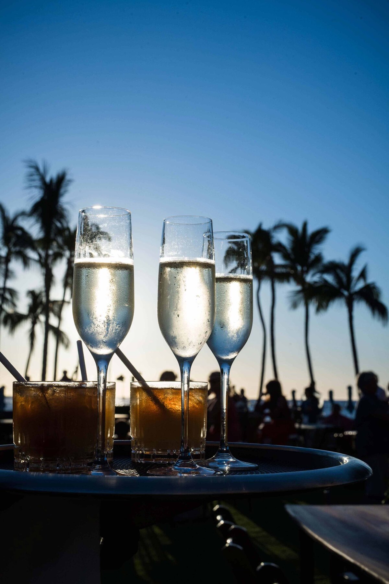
the amber cocktail drink at (58, 424) est. width:
3 in
camera-to-white straw at (81, 361) distance:
34 in
width (the champagne flute at (102, 297)):
2 in
max dimension of the champagne glass stem at (101, 414):
4 in
the champagne flute at (102, 297) longest visible dimension:
9 in
farther item, the amber cocktail drink at (58, 424) vs the drinking straw at (140, 380):
the drinking straw
